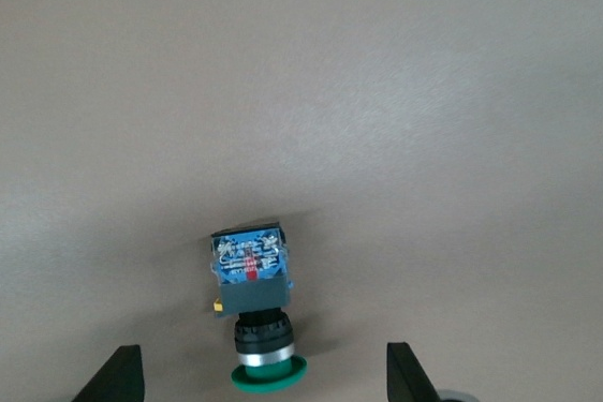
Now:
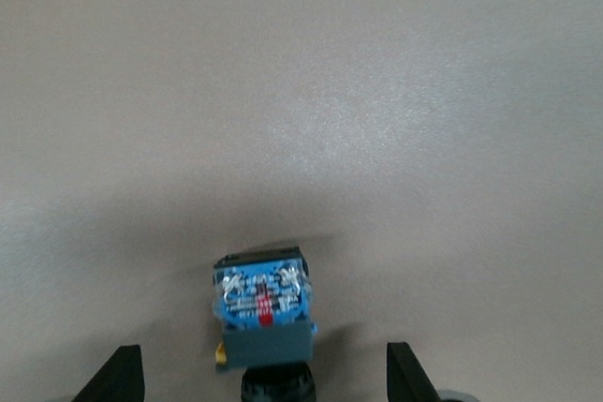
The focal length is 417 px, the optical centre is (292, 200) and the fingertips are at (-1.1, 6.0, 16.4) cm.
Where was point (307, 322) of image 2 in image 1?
[284, 278]
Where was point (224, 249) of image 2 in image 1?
[220, 225]
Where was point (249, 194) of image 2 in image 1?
[240, 180]
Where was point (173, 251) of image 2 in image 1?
[179, 227]
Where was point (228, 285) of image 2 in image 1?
[222, 250]
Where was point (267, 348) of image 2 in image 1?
[253, 298]
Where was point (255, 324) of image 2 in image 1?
[244, 279]
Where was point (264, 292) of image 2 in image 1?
[250, 254]
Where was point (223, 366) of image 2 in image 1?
[220, 312]
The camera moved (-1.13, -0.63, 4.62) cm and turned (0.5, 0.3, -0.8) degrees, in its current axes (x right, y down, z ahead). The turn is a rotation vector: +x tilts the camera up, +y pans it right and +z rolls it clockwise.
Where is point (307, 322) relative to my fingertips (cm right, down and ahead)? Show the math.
In image 1: (284, 278)
Lens distortion: small
With the camera's turn undone = (284, 278) rotated by (-0.5, -0.3, 0.8) degrees = (281, 282)
Parallax in y = 282 - 322 = -40 px
Pixels from centre = 282 - 200 = 82 px
Depth = (focal length * move down - pixels from centre * move ahead) / parallax = (417 * (-0.63) - 82 * 4.62) / (-40) = (-262.71 - 378.84) / (-40) = -641.55 / (-40) = 16.0 cm
Right of the camera = (x - centre x) * depth / focal length = (307 - 292) * 16.0 / 417 = 0.6 cm
Down from the camera = (y - centre y) * depth / focal length = (322 - 200) * 16.0 / 417 = 4.7 cm
From the fingertips = (right, down, depth) - fingertips = (0.6, 4.7, 16.0) - (-1.1, 6.0, 16.4) = (1.7, -1.3, -0.4) cm
Between the fingers? maybe
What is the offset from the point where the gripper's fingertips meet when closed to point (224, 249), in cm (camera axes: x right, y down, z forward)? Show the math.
In image 1: (220, 225)
Lens distortion: small
With the camera's turn undone = (220, 225) rotated by (-0.5, -0.3, 0.8) degrees = (217, 228)
Parallax in y = 228 - 249 = -21 px
Pixels from centre = 228 - 200 = 28 px
Depth = (focal length * move down - pixels from centre * move ahead) / parallax = (417 * (-0.63) - 28 * 4.62) / (-21) = (-262.71 - 129.36) / (-21) = -392.07 / (-21) = 18.7 cm
Right of the camera = (x - centre x) * depth / focal length = (224 - 292) * 18.7 / 417 = -3.0 cm
Down from the camera = (y - centre y) * depth / focal length = (249 - 200) * 18.7 / 417 = 2.2 cm
From the fingertips = (right, down, depth) - fingertips = (-3.0, 2.2, 18.7) - (-1.1, 6.0, 16.4) = (-1.9, -3.8, 2.3) cm
Between the fingers? no
